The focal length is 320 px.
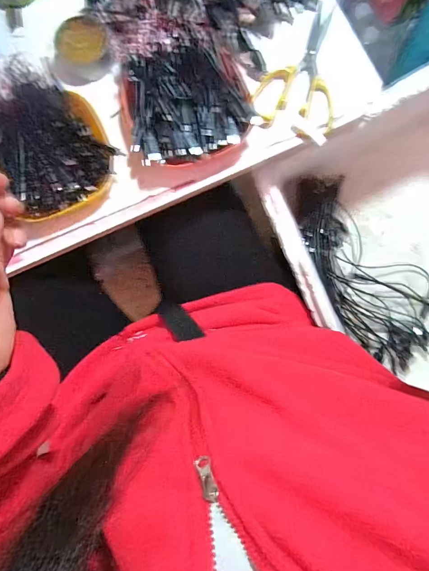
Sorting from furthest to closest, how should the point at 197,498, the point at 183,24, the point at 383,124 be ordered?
1. the point at 383,124
2. the point at 183,24
3. the point at 197,498

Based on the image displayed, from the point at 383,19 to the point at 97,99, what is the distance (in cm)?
68.2

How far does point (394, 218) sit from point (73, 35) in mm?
575

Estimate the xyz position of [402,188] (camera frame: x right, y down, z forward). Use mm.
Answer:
(340, -176, 570)

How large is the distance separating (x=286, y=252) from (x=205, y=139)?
0.663ft

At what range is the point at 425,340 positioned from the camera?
2.009 ft

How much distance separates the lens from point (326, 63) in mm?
386

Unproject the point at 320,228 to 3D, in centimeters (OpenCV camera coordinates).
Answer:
(18.6, -10.1, 55.8)

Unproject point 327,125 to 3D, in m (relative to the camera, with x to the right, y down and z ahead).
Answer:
(0.135, -0.192, 0.377)

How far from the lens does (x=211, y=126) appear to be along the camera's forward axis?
334mm

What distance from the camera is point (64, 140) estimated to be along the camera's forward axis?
13.15 inches

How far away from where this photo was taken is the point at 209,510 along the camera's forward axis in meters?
0.21

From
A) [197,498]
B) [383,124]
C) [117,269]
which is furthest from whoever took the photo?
[383,124]

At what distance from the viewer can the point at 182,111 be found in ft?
1.09

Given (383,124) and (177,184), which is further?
(383,124)

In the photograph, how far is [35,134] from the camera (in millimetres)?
324

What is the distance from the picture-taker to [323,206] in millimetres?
566

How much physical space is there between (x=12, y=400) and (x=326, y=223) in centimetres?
52.0

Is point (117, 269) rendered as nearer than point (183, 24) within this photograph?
No

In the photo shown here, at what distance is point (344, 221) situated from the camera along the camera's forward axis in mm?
614

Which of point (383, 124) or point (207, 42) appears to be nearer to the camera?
point (207, 42)

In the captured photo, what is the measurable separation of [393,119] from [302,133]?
312 millimetres

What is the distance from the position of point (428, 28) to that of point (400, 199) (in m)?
0.28
